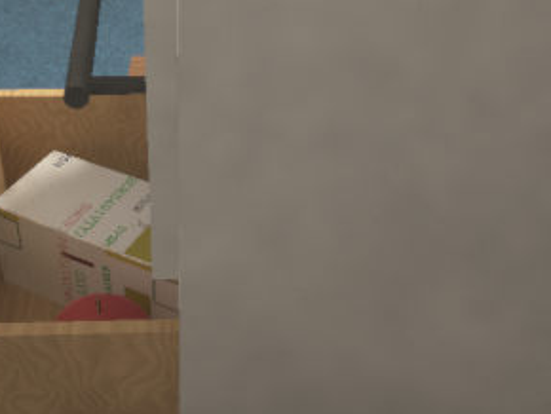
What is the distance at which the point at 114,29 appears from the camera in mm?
2419

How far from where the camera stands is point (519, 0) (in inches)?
10.78

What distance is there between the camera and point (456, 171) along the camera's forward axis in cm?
31.7

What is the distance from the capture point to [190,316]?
1.150 ft

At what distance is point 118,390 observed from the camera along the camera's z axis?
39.4 centimetres

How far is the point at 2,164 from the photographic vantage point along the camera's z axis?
0.553 meters

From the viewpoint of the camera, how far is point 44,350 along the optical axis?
370mm
